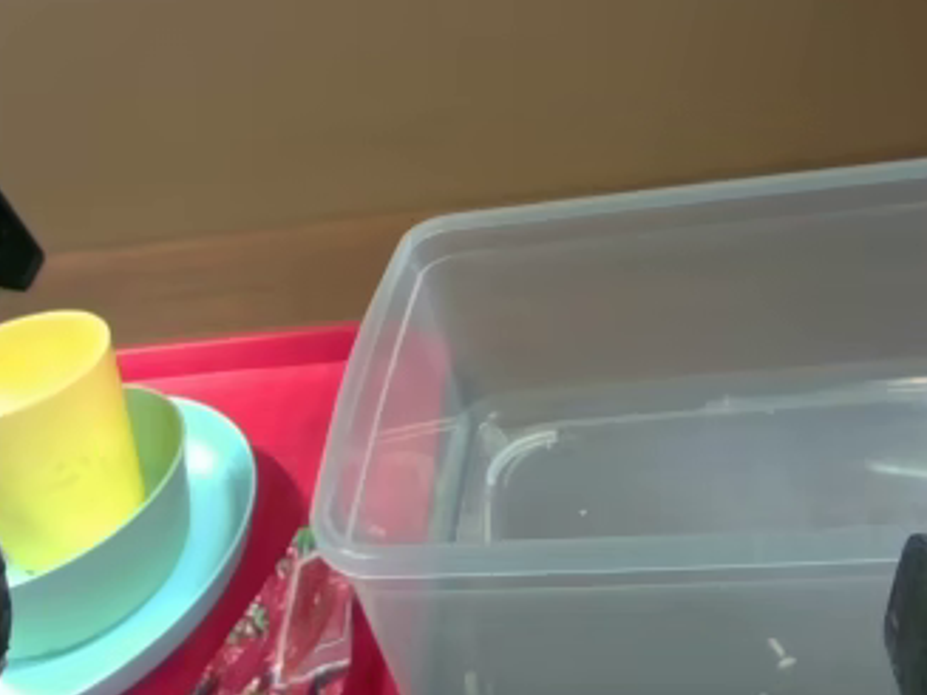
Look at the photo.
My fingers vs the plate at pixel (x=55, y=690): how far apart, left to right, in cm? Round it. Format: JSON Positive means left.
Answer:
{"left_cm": 13}
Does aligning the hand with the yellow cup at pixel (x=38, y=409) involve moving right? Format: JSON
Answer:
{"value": false}
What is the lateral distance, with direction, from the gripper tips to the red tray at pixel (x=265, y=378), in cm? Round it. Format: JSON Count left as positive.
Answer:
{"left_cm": 10}
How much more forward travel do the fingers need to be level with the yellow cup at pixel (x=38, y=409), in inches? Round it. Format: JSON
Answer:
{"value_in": 7}
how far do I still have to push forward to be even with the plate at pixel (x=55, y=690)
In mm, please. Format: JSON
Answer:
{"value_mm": 135}
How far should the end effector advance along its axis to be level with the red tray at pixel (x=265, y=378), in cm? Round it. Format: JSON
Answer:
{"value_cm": 32}
